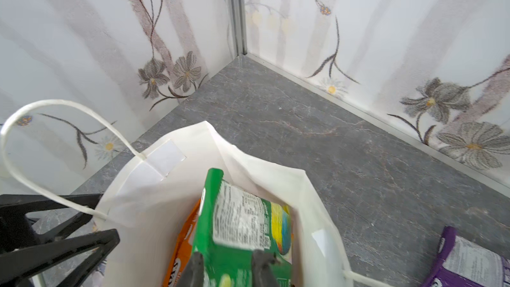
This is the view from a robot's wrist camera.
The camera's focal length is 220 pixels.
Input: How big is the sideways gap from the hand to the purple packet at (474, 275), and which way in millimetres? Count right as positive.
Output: 359
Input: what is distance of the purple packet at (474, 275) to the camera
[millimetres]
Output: 309
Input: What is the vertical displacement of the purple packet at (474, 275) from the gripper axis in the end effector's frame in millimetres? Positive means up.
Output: -214
